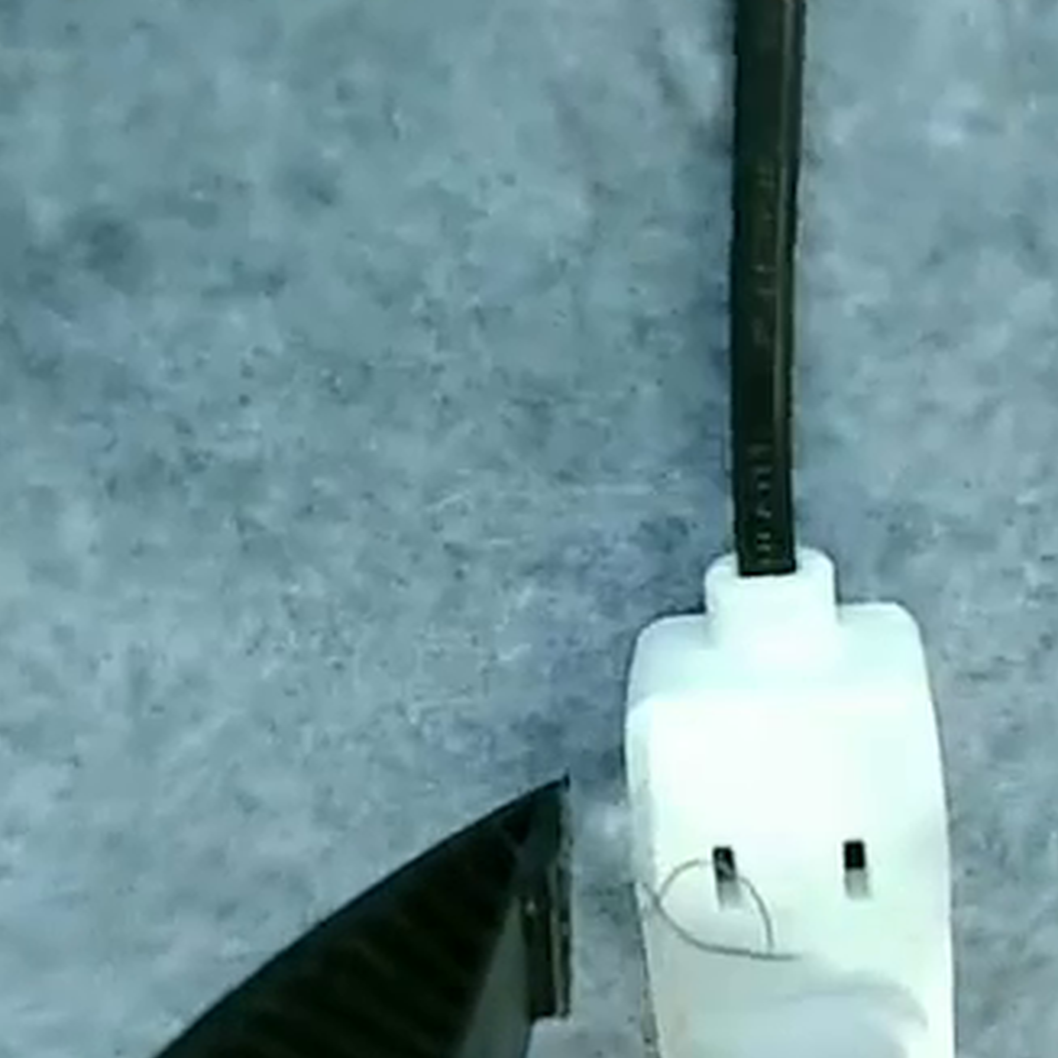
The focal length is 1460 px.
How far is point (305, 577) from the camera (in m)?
0.14
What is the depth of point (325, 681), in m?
0.15
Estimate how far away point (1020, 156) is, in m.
0.12
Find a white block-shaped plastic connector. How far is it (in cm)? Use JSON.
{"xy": [781, 706], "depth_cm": 12.2}
